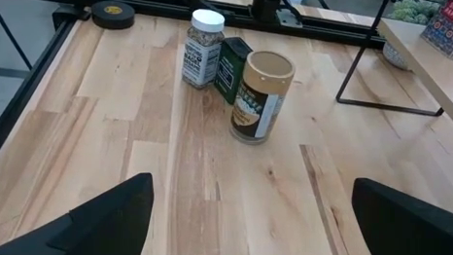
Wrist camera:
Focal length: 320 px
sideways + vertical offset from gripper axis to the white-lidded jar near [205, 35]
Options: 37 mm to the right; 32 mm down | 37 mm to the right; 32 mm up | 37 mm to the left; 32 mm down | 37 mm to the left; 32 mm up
37 mm to the left; 32 mm up
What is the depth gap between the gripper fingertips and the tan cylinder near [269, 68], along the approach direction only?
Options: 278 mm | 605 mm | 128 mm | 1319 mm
278 mm
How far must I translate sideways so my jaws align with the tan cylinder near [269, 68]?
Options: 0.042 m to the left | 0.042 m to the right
0.042 m to the right
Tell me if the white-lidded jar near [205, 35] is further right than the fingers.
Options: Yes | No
No
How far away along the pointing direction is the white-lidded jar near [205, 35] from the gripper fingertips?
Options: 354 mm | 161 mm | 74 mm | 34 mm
354 mm
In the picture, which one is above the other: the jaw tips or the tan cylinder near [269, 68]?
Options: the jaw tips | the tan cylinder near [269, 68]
the tan cylinder near [269, 68]
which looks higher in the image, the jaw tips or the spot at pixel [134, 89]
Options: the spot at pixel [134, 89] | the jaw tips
the spot at pixel [134, 89]
